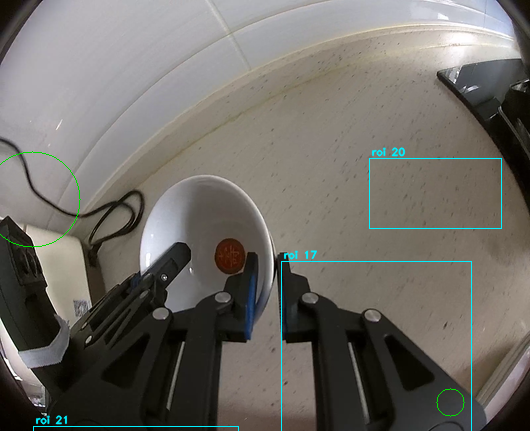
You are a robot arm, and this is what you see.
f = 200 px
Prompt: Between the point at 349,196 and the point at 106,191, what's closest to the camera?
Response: Of the point at 106,191 and the point at 349,196, the one nearer the lens is the point at 349,196.

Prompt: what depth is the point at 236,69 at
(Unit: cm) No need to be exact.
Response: In camera coordinates, the point at 236,69 has a depth of 17 centimeters.

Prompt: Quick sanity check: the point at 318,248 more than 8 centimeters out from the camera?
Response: Yes

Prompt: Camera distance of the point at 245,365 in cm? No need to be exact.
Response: The point at 245,365 appears at a camera distance of 13 centimeters.

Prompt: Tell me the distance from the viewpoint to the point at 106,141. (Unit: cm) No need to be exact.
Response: The range from the camera to the point at 106,141 is 16 centimeters.

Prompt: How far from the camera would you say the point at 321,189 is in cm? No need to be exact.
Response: The picture puts the point at 321,189 at a depth of 16 centimeters.

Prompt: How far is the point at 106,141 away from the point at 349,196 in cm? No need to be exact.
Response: The point at 349,196 lies at a distance from the point at 106,141 of about 25 centimeters.

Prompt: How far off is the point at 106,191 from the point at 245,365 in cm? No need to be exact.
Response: A string stretched from the point at 245,365 to the point at 106,191 would measure 27 centimeters.

